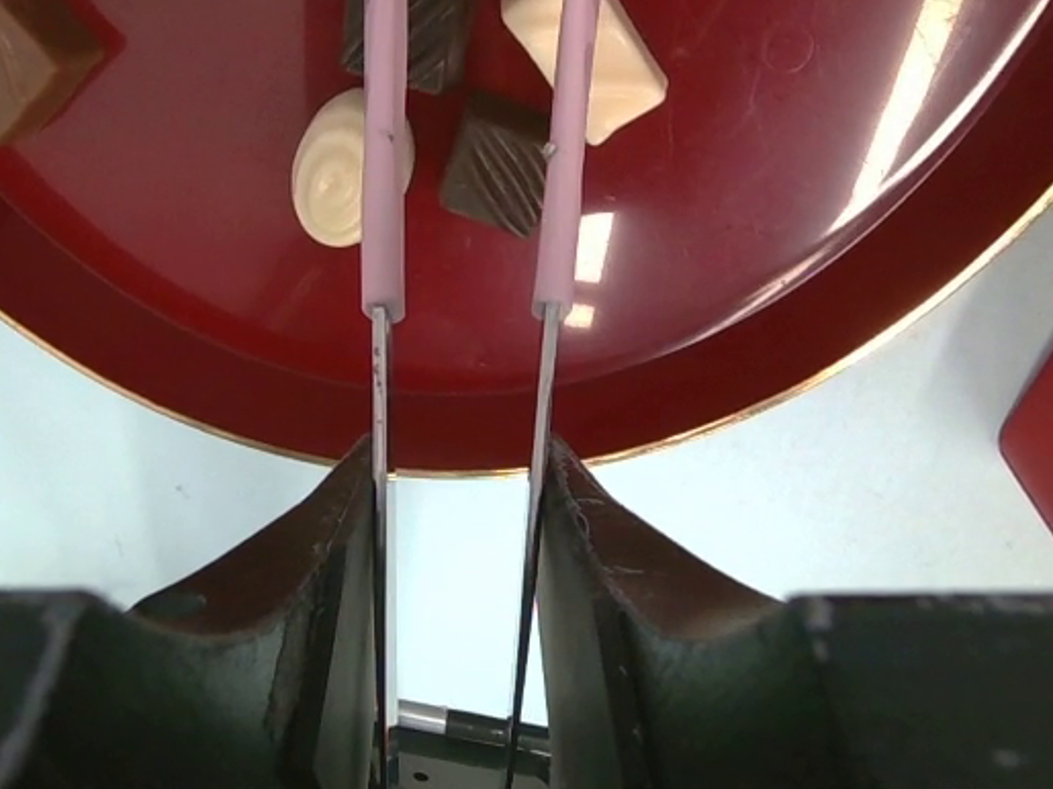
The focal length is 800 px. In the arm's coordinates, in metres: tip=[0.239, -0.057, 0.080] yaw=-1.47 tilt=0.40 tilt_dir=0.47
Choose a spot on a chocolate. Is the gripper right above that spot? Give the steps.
Chocolate: at (29, 56)
Going straight down, the gripper lands at: (503, 290)
Error right in the picture ≈ -0.105 m
Error up in the picture ≈ 0.060 m
Picture right, in the arm's axes = (cos(yaw), sin(yaw)) = (cos(-1.47), sin(-1.47)) = (0.101, -0.995)
Picture up, in the arm's axes = (-sin(yaw), cos(yaw)) = (0.995, 0.101)
Move = error right × picture right + error up × picture up = -0.105 × (0.101, -0.995) + 0.060 × (0.995, 0.101) = (0.049, 0.111) m
Target = tip + move = (0.239, -0.057) + (0.049, 0.111) = (0.288, 0.054) m
Distance to move = √(0.049² + 0.111²) = 0.121 m
Lined up (within 0.02 m)? 0.121 ≥ 0.02, so no
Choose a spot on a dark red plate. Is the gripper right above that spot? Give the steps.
Dark red plate: at (888, 54)
Going straight down, the gripper lands at: (503, 290)
Error right in the picture ≈ 0.080 m
Error up in the picture ≈ 0.060 m
Picture right, in the arm's axes = (cos(yaw), sin(yaw)) = (cos(-1.47), sin(-1.47)) = (0.101, -0.995)
Picture up, in the arm's axes = (-sin(yaw), cos(yaw)) = (0.995, 0.101)
Move = error right × picture right + error up × picture up = 0.080 × (0.101, -0.995) + 0.060 × (0.995, 0.101) = (0.068, -0.074) m
Target = tip + move = (0.239, -0.057) + (0.068, -0.074) = (0.307, -0.131) m
Distance to move = √(0.068² + (-0.074)²) = 0.100 m
Lined up (within 0.02 m)? 0.100 ≥ 0.02, so no
